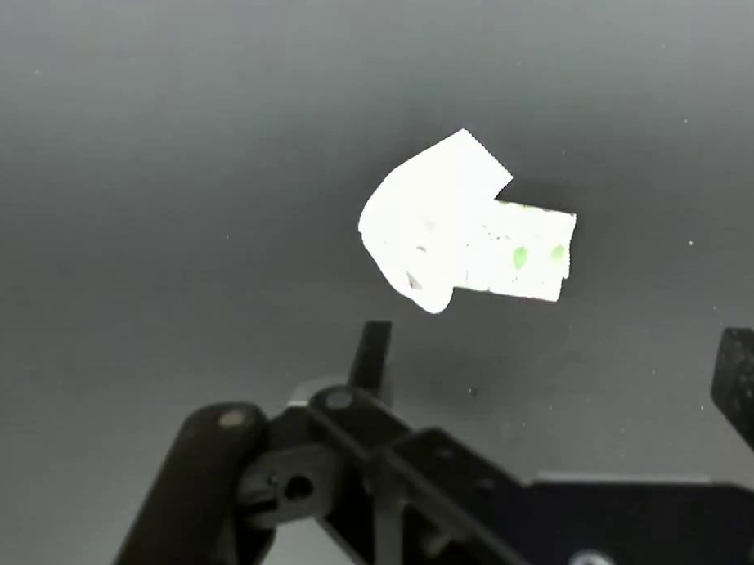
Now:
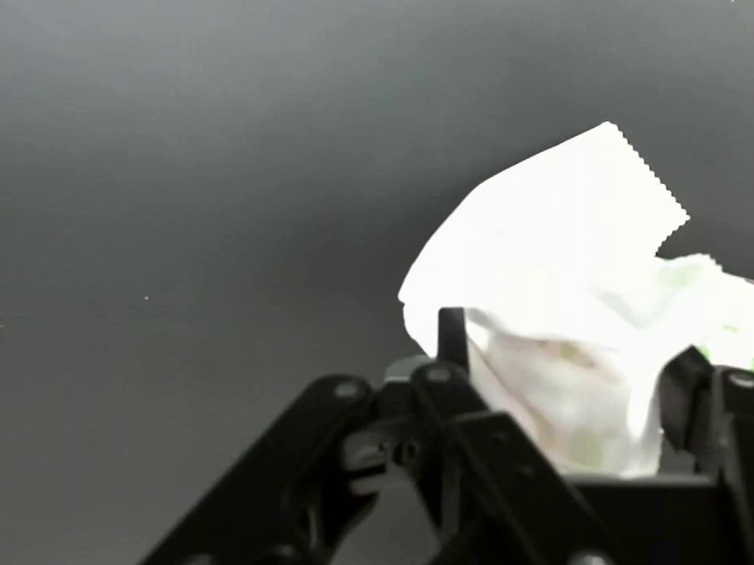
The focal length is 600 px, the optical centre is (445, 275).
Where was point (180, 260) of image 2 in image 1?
[245, 210]
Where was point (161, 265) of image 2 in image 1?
[235, 213]
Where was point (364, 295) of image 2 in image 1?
[345, 223]
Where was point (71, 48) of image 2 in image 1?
[179, 101]
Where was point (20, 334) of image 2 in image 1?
[162, 255]
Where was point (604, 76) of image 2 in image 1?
[459, 100]
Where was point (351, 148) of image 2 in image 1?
[330, 145]
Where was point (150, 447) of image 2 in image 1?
[237, 314]
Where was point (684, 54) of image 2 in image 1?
[499, 86]
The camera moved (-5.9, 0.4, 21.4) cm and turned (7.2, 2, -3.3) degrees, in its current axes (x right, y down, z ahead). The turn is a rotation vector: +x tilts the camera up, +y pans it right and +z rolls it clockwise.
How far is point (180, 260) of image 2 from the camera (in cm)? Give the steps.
In image 1: (245, 210)
Lens distortion: small
Without the rotation = (245, 210) rotated by (-7.2, -2, 3.3) degrees = (225, 273)
Parallax in x = 225 - 180 = 45 px
Pixels from centre = 225 - 445 = -220 px
Depth = (focal length * move right - pixels from centre * move ahead) / parallax = (600 * (-5.9) - (-220) * 21.4) / 45 = (-3540 - (-4708)) / 45 = 1168 / 45 = 26.0 cm
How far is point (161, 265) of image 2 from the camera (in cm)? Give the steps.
In image 1: (235, 213)
Lens distortion: small
Without the rotation = (235, 213) rotated by (-7.2, -2, 3.3) degrees = (214, 276)
Parallax in x = 214 - 161 = 53 px
Pixels from centre = 214 - 445 = -231 px
Depth = (focal length * move right - pixels from centre * move ahead) / parallax = (600 * (-5.9) - (-231) * 21.4) / 53 = (-3540 - (-4943.4)) / 53 = 1403.4 / 53 = 26.5 cm
